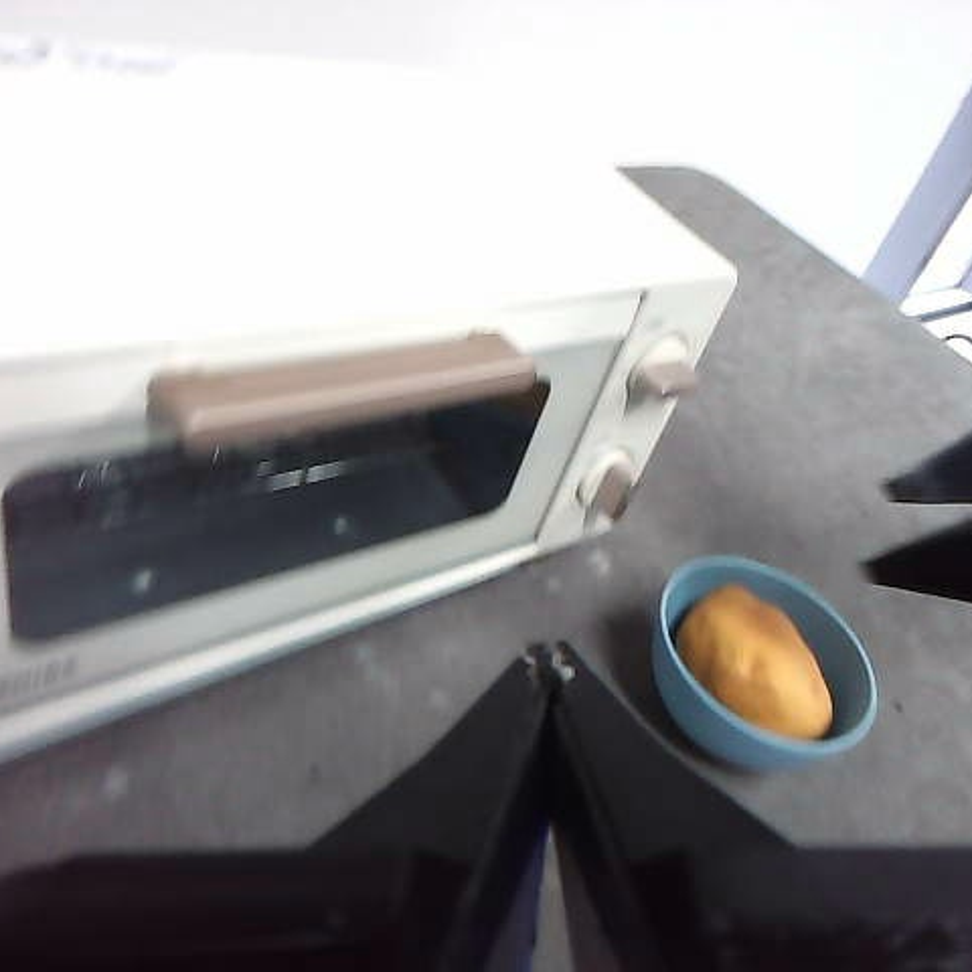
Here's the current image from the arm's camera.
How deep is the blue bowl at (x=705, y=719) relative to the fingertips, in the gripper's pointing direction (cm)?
That'd be 28.5 centimetres.
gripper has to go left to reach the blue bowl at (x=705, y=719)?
nope
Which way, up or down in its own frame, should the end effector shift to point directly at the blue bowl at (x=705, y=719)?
Move the gripper down.
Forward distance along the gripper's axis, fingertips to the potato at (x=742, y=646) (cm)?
Something like 31.3 centimetres.
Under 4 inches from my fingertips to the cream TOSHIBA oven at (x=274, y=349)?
nope
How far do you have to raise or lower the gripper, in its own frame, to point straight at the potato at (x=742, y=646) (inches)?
It's 6.8 inches down in the gripper's frame.
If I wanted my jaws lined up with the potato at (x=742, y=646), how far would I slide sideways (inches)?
It's 3.9 inches right.
